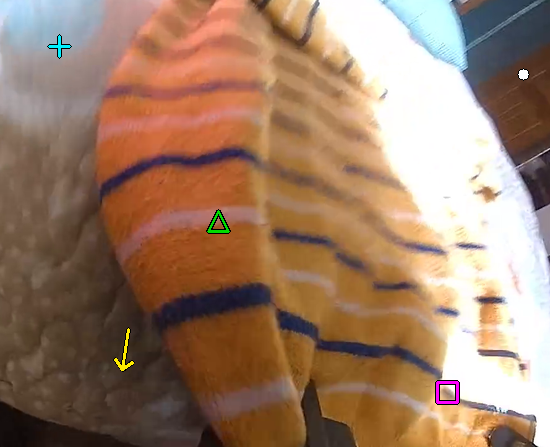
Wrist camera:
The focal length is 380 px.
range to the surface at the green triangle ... 95mm
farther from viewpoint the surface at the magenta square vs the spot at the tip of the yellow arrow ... The surface at the magenta square
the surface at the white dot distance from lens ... 2610mm
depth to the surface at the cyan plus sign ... 133mm
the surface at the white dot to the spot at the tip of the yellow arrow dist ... 3599mm
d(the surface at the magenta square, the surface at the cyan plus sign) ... 262mm
